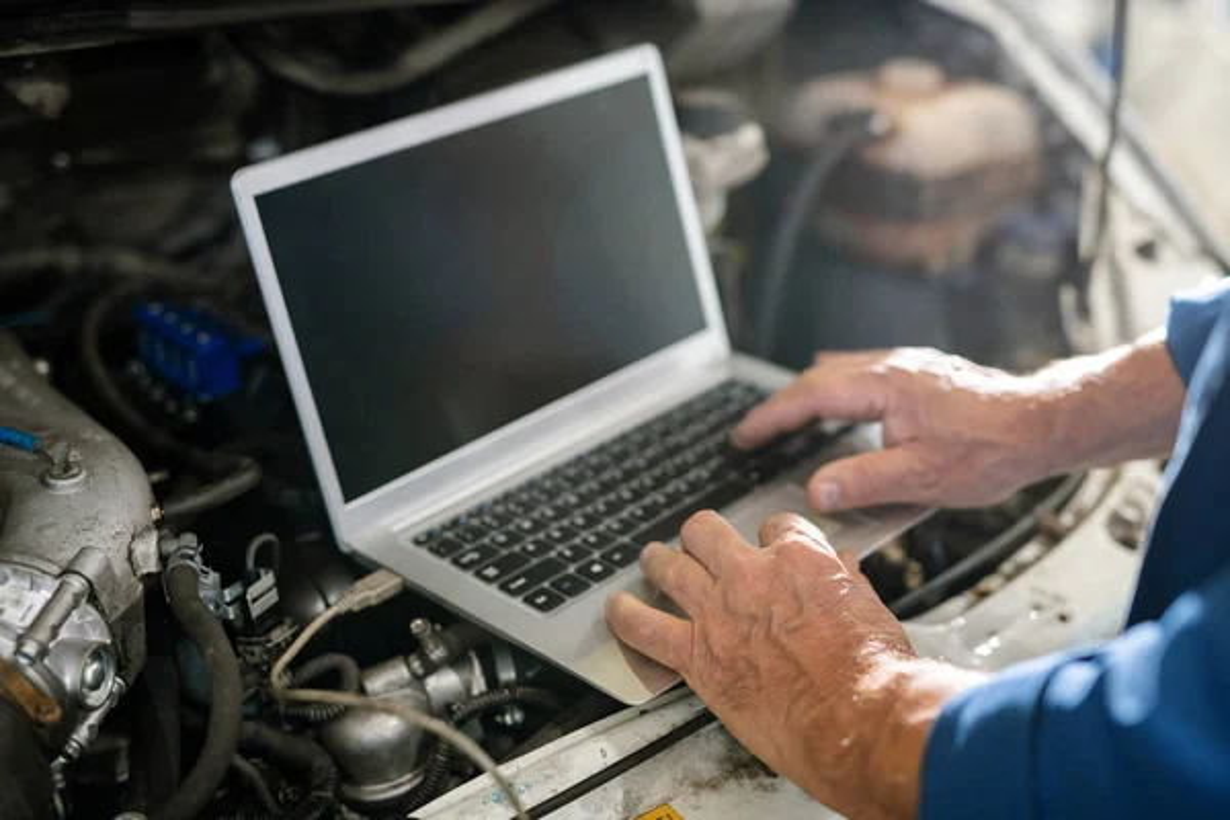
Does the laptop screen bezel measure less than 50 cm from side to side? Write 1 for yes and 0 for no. 1
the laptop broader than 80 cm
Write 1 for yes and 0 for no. 0
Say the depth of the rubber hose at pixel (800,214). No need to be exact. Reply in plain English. 128 cm from the camera.
